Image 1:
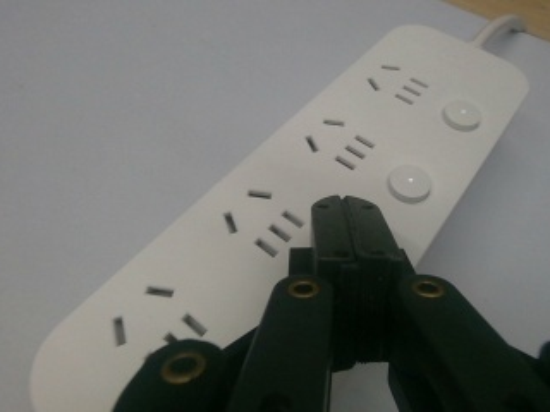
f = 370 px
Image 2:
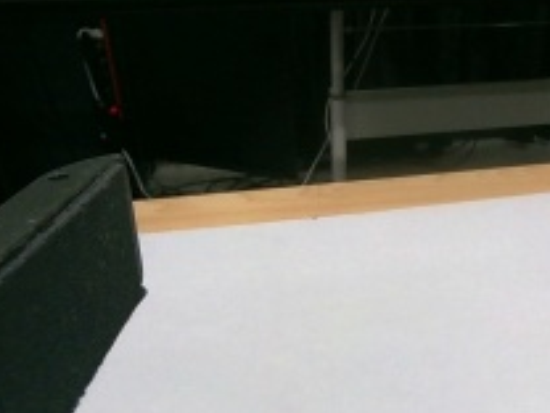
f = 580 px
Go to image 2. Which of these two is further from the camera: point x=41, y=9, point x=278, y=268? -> Point x=41, y=9
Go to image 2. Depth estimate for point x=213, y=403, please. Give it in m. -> ~0.269 m
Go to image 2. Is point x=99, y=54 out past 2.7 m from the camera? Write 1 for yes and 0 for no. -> 0
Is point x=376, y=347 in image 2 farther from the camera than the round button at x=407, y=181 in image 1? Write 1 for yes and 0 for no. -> 1
